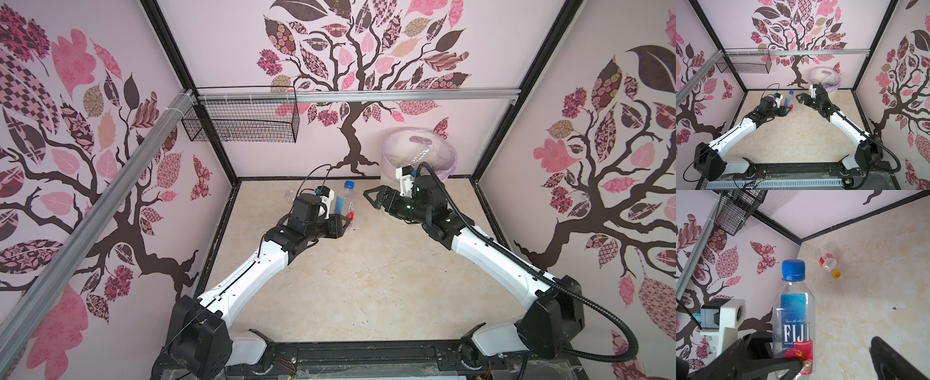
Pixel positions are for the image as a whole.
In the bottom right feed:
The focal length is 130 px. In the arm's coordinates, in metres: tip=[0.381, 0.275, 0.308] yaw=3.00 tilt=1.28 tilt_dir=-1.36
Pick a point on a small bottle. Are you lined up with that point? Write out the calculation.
Small bottle: at (828, 262)
Spot straight below the gripper: (923, 367)
Offset right in the picture ≈ -0.142 m
Offset up in the picture ≈ 0.302 m
Picture right, in the arm's axes = (cos(yaw), sin(yaw)) = (cos(3.00), sin(3.00)) = (-0.990, 0.141)
Picture up, in the arm's axes = (-sin(yaw), cos(yaw)) = (-0.141, -0.990)
Move = offset right × picture right + offset up × picture up = -0.142 × (-0.990, 0.141) + 0.302 × (-0.141, -0.990) = (0.098, -0.319) m
Goal = tip + move = (0.381, 0.275) + (0.098, -0.319) = (0.479, -0.044) m
Length of the move = √(0.098² + (-0.319)²) = 0.334 m
Lined up (within 0.02 m)? 0.334 ≥ 0.02, so no
